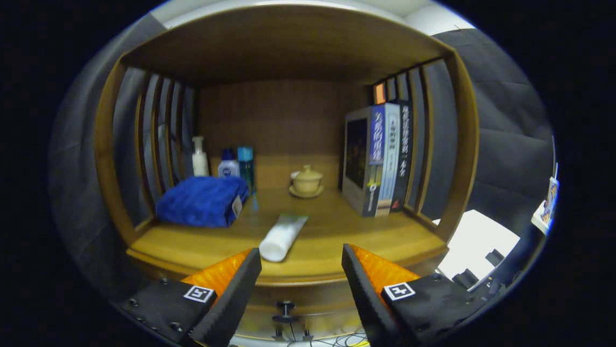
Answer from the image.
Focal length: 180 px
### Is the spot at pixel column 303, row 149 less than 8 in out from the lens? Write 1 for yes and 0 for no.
0

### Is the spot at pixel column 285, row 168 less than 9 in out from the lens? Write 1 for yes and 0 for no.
0

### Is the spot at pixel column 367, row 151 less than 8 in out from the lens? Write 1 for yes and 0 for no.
0

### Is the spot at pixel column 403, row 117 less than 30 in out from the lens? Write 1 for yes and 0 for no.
1

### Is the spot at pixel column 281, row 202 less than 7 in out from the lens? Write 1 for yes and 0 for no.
0

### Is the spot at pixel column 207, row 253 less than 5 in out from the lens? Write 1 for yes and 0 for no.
0

